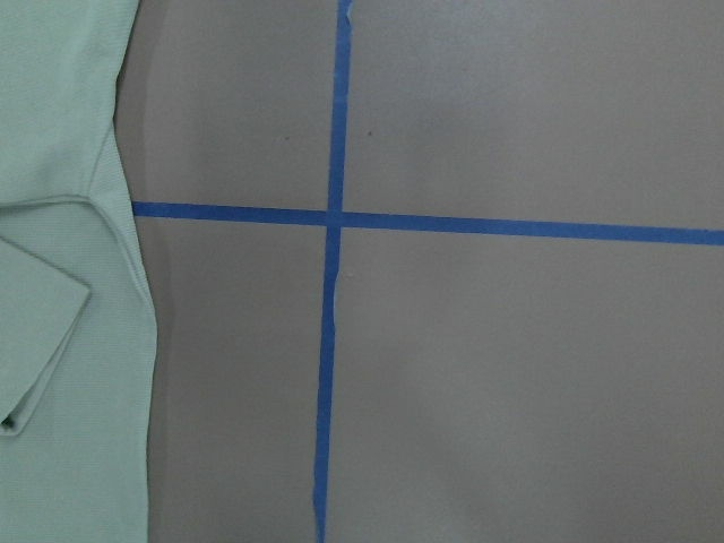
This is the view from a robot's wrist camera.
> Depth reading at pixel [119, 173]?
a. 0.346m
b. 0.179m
a. 0.346m
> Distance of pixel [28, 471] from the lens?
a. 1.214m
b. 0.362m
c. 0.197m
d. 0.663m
b. 0.362m
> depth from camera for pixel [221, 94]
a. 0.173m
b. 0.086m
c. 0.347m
c. 0.347m
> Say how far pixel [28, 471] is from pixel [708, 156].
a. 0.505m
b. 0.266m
a. 0.505m
